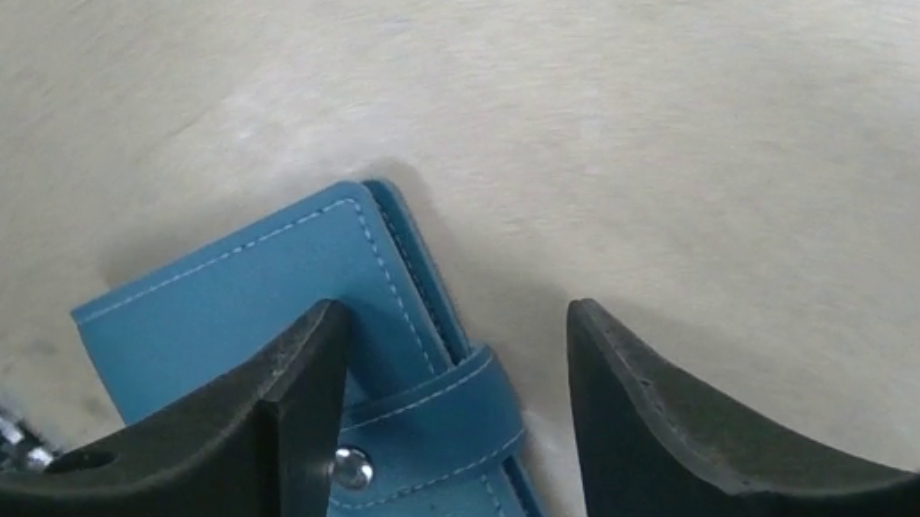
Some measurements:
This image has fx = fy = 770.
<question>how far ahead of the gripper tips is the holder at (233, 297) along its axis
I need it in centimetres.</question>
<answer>0.6</answer>
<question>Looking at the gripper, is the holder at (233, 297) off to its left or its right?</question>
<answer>left</answer>
